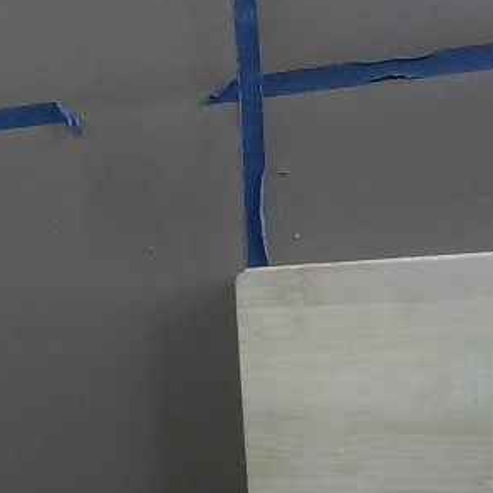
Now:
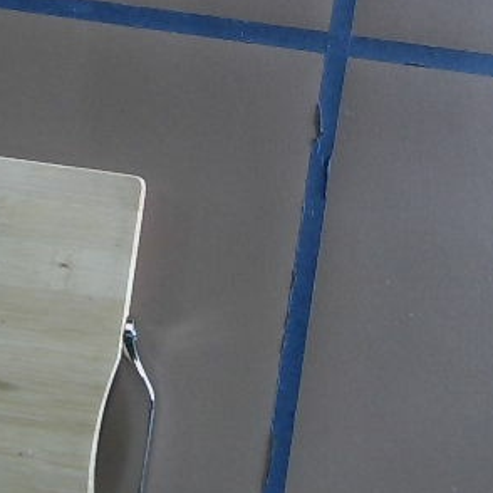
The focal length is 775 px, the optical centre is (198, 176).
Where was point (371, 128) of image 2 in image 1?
out of view
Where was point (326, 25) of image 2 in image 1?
out of view
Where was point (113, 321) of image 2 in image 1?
out of view
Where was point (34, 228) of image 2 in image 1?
out of view
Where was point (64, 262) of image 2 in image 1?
out of view
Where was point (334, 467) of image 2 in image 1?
out of view
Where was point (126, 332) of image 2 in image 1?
out of view
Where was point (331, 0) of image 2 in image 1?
out of view
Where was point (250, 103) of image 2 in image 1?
out of view
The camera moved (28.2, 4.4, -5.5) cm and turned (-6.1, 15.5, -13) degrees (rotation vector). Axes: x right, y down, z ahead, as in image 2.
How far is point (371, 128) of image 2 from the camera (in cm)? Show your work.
In image 1: out of view, so can't triangulate
Depth by eye ≈ 35.6 cm
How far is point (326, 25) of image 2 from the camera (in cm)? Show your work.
In image 1: out of view, so can't triangulate
Depth by eye ≈ 35.9 cm
